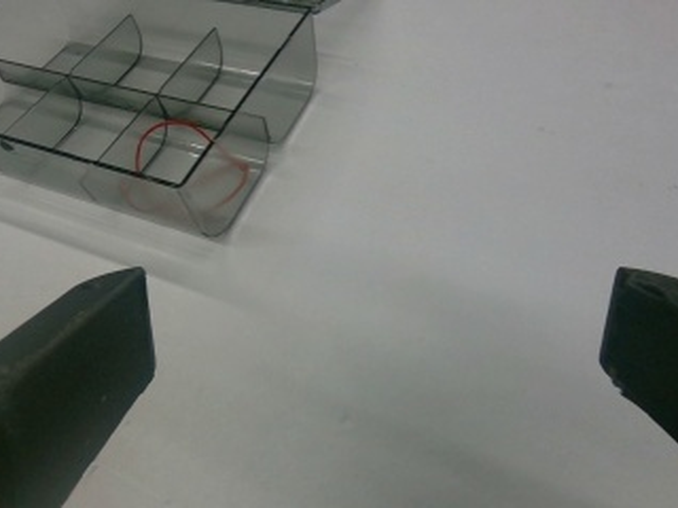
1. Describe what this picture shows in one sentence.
Two dark gripper fingers reach over a white surface, with a clear divided organizer holding a thin red loop at the upper left.
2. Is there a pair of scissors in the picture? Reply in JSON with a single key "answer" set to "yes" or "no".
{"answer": "no"}
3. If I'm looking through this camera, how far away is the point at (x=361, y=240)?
20.2 centimetres
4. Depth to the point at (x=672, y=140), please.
22.1 centimetres
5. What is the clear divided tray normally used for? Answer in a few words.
Sorting and storing small items
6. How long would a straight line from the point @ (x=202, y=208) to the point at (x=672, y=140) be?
22.1 centimetres
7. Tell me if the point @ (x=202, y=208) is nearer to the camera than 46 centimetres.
Yes
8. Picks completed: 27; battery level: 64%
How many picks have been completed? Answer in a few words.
27 picks
